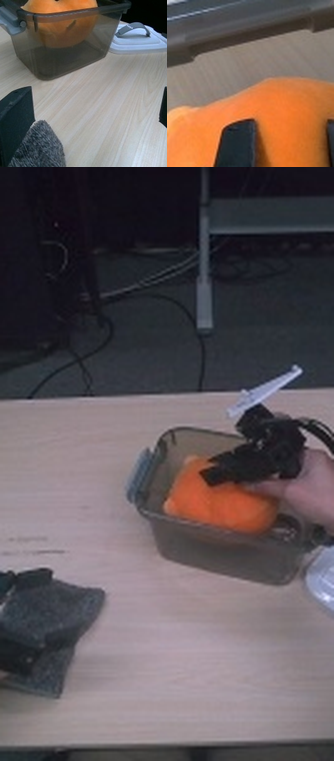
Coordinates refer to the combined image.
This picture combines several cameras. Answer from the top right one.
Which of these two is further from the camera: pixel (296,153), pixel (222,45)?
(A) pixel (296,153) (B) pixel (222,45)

(B) pixel (222,45)

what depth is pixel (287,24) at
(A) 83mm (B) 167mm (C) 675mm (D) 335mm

(B) 167mm

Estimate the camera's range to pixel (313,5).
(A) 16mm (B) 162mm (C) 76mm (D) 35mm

(B) 162mm

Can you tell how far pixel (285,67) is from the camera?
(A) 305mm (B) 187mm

(B) 187mm

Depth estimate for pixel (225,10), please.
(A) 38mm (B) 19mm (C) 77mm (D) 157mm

(D) 157mm

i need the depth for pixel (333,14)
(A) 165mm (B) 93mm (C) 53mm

(A) 165mm

